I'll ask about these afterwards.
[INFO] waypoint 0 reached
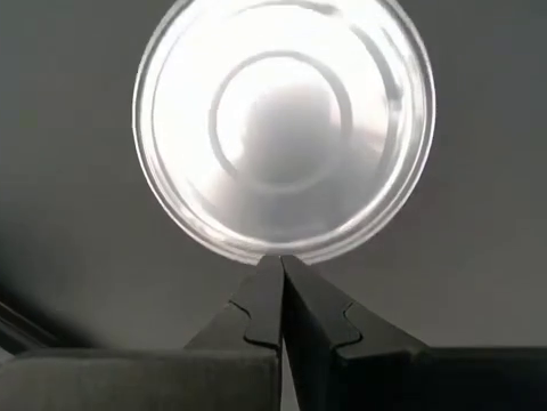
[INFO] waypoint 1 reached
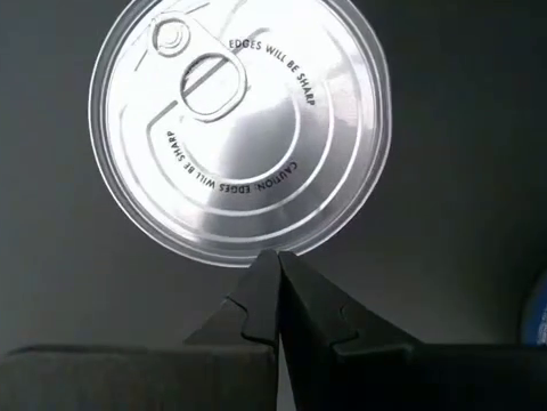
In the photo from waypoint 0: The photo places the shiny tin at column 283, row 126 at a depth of 13.6 cm.
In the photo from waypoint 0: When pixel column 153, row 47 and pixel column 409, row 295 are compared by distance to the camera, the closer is pixel column 153, row 47.
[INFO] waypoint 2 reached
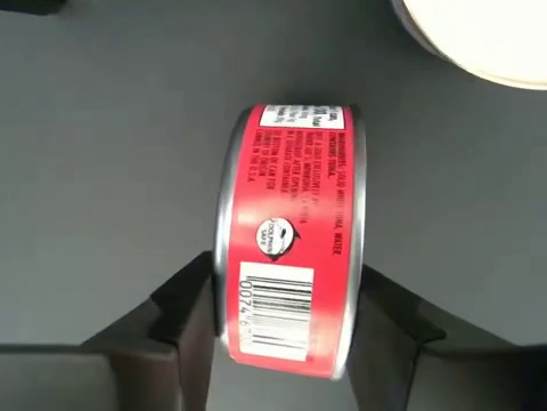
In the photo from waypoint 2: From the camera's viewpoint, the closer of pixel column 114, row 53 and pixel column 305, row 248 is pixel column 305, row 248.
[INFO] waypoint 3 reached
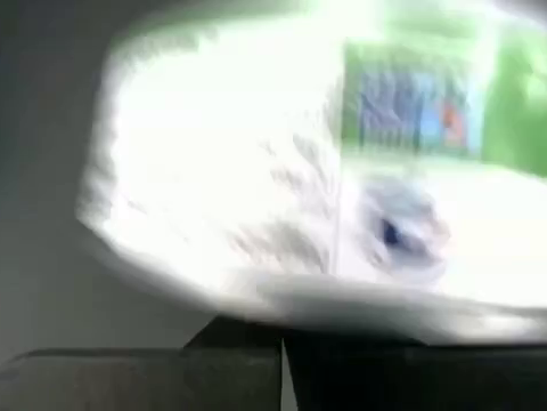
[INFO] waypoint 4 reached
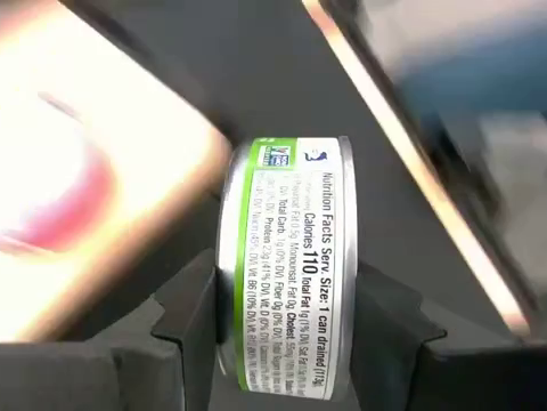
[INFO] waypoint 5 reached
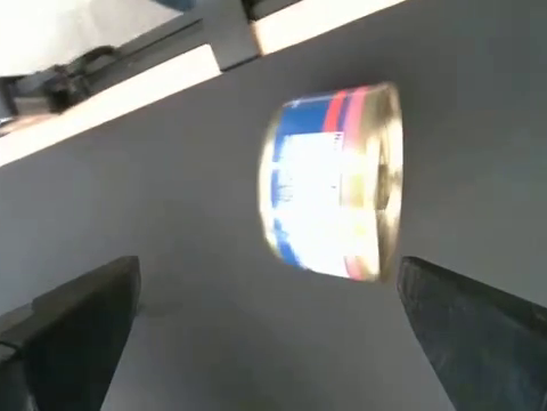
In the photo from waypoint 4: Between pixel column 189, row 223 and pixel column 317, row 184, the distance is 27.6 cm.
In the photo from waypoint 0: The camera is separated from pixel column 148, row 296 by 15.2 cm.
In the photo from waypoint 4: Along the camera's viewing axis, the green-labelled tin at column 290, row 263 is 8.5 cm out.
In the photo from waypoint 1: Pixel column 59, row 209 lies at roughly 12.6 cm from the camera.
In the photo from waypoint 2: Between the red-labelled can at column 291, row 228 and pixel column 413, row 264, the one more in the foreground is the red-labelled can at column 291, row 228.
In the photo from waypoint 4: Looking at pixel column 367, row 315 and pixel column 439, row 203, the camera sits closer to pixel column 367, row 315.
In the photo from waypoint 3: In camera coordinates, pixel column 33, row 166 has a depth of 11.7 cm.
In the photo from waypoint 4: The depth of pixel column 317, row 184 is 9.2 cm.
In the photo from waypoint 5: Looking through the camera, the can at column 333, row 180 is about 13.8 cm away.
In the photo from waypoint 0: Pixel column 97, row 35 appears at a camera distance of 12.7 cm.
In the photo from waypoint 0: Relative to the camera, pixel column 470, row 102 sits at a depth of 13.3 cm.
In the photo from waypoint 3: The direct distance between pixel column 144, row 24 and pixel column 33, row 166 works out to 6.0 cm.
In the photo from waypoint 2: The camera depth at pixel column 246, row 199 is 8.5 cm.
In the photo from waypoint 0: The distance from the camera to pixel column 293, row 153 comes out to 13.8 cm.
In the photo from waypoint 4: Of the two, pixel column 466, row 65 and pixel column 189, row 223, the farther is pixel column 466, row 65.
